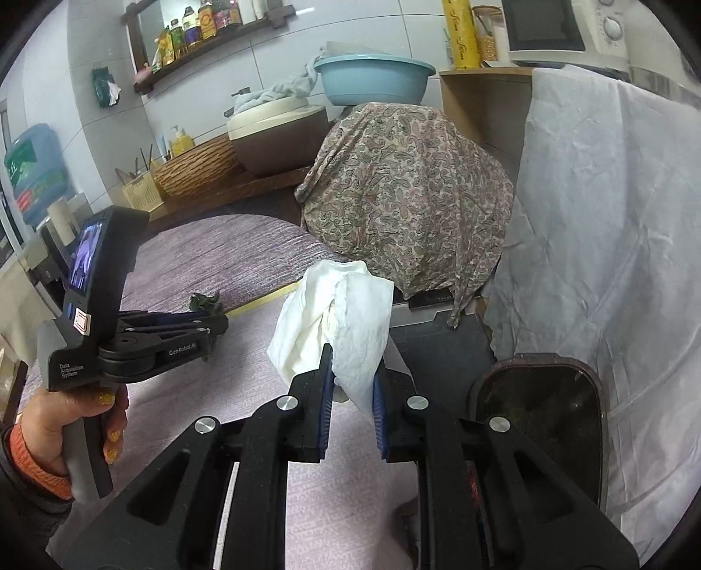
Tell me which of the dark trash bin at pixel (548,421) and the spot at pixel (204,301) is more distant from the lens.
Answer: dark trash bin
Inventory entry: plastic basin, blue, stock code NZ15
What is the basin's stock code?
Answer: Stock code NZ15
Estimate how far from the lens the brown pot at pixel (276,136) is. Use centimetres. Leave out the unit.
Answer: 54.8
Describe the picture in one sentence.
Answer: A gripper holds a crumpled white item over a table in a cluttered kitchen-like space, while a hand holds another gripper device at the left.
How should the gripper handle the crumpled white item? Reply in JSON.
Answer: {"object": "crumpled white item", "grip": "gentle pinch", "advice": "close the jaws on a fold and lift slowly"}
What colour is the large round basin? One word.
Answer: Blue
